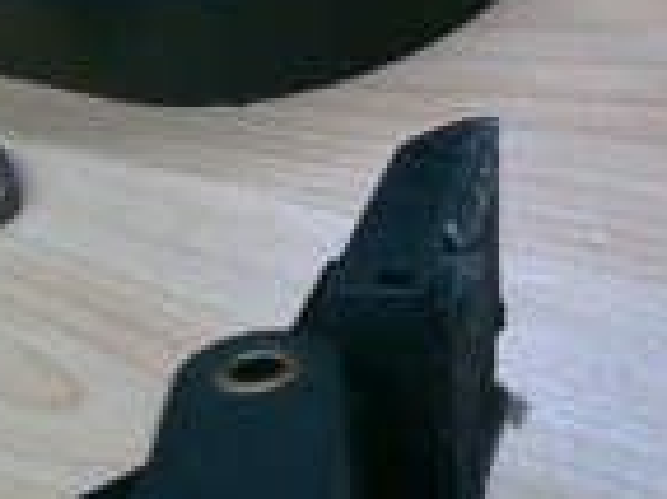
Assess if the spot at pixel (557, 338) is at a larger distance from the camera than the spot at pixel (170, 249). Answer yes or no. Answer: No
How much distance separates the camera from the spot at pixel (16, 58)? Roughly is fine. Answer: 234 millimetres
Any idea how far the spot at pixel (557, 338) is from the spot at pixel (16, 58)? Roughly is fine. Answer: 135 millimetres
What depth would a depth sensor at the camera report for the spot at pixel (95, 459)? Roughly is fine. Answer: 177 millimetres
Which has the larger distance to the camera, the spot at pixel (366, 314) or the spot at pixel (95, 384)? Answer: The spot at pixel (95, 384)
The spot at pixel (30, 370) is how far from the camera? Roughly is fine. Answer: 191 millimetres
